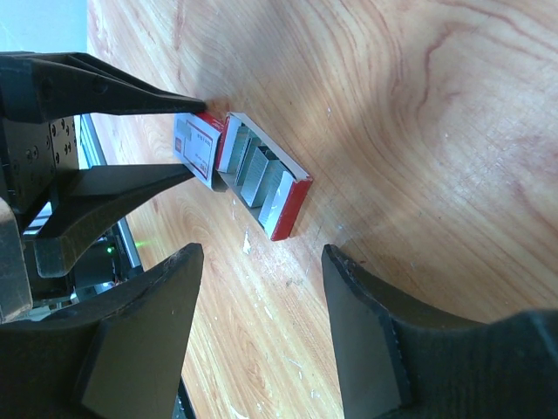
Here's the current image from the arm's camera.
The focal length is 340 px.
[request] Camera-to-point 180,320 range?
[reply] ~11.6cm
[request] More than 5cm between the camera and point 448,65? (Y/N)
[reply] Y
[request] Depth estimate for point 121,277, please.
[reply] ~48.1cm
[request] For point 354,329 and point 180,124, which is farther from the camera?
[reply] point 180,124
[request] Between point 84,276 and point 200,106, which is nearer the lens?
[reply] point 200,106
